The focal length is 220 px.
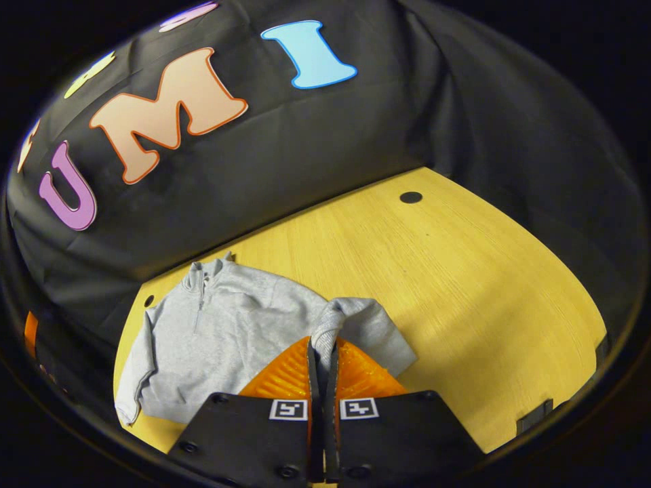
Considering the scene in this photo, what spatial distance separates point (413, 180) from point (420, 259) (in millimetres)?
323

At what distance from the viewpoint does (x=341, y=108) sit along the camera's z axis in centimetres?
43.5

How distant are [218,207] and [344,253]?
1.179 feet

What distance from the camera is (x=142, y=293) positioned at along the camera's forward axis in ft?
1.910

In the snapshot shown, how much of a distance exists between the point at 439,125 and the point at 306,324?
689 millimetres

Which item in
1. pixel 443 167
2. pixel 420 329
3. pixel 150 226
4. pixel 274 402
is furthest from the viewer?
pixel 443 167

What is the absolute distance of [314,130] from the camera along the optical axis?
1.504 feet

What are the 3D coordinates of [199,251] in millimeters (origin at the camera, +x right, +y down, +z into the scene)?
(-390, 25, 594)

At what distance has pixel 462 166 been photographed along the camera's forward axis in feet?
1.925

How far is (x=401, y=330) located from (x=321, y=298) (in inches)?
5.48

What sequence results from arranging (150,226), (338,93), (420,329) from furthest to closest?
(150,226)
(338,93)
(420,329)

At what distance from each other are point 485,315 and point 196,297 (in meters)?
0.589

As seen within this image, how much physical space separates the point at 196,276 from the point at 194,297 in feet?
0.260

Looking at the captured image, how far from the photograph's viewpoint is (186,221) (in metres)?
0.516

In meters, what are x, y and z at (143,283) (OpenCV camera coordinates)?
(-0.716, 0.171, 0.623)

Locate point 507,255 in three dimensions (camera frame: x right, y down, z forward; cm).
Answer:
(31.2, 1.9, 27.7)

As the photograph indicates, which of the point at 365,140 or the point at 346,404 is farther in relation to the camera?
the point at 365,140

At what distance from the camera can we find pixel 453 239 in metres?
0.355

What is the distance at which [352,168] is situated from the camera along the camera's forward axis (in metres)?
0.542

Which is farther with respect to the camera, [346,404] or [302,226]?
[302,226]

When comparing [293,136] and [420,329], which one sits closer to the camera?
[420,329]

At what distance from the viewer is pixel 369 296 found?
0.332 metres

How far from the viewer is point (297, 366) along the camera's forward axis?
0.100m
